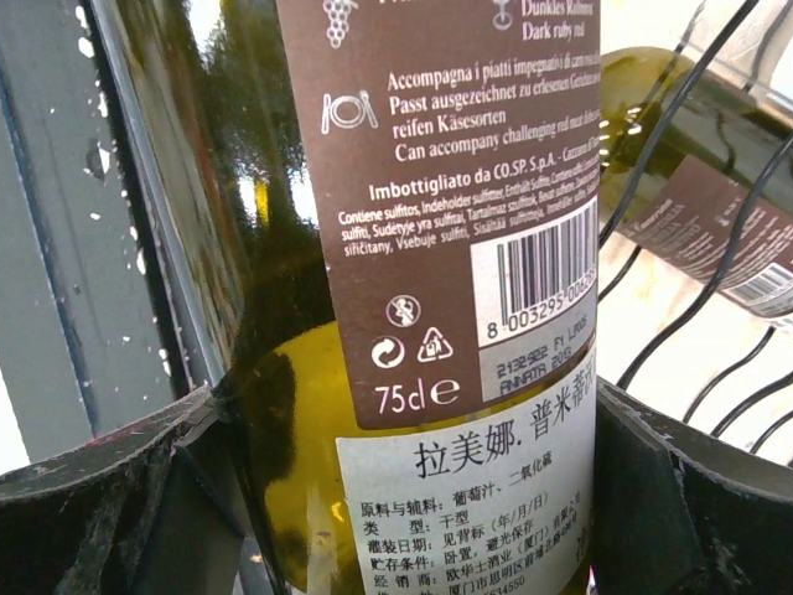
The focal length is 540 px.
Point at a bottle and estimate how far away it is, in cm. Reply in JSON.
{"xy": [378, 127], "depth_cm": 6.6}
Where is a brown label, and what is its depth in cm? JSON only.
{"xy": [791, 263], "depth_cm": 20.9}
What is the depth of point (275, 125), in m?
0.067
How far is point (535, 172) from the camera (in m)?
0.075
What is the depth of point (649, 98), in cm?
20.9
